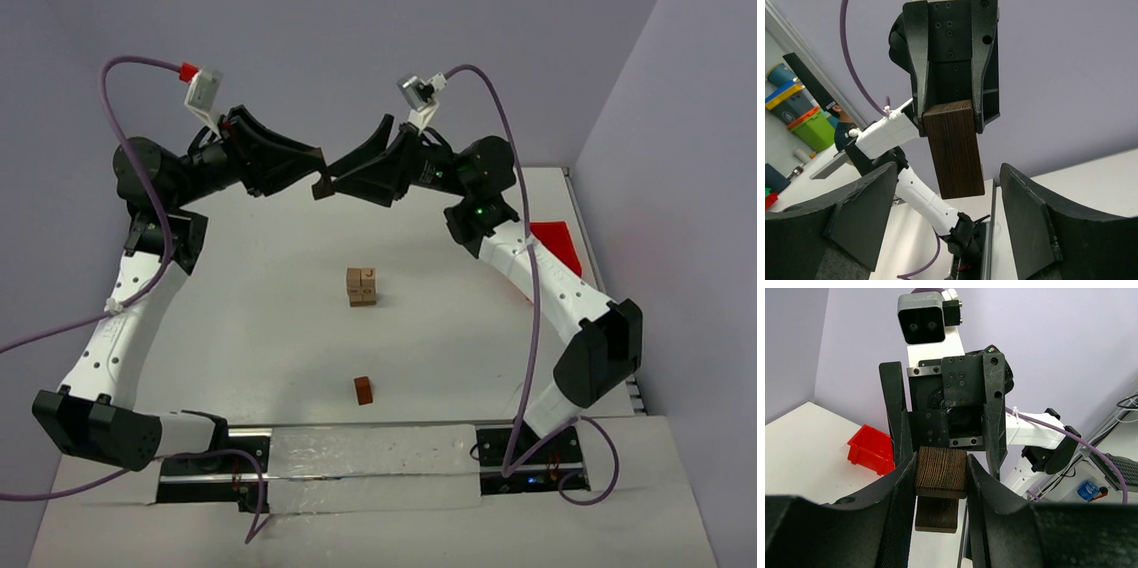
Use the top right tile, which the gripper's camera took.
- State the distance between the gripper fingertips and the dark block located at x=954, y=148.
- 1.5 cm from the fingertips.
